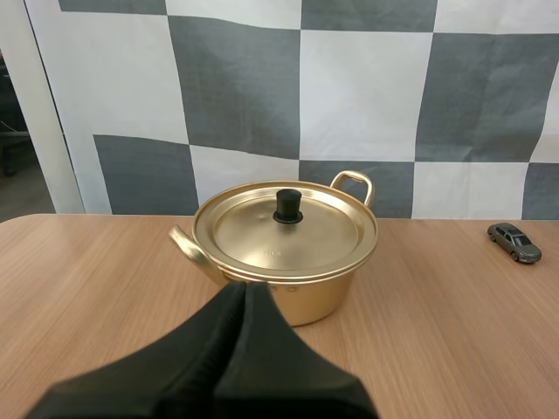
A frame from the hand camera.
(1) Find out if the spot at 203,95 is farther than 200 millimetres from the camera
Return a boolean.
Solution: true
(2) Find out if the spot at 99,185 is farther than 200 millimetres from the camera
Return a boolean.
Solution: true
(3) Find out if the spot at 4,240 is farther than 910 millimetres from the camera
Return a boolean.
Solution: false
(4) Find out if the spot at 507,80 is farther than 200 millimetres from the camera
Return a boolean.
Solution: true
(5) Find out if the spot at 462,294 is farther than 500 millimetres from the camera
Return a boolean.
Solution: false
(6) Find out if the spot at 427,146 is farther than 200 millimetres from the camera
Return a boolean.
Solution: true
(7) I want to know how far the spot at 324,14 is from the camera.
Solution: about 407 millimetres
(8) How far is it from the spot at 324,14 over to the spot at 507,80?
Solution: about 243 millimetres
